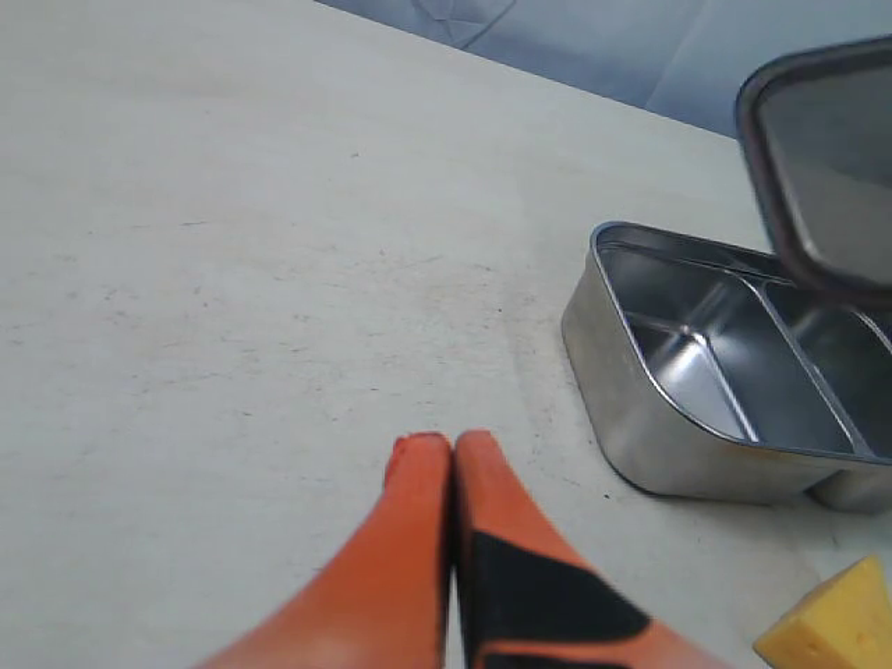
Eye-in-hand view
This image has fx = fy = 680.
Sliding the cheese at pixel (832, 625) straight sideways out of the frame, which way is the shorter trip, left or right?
Right
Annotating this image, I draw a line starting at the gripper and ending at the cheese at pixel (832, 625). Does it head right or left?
Right
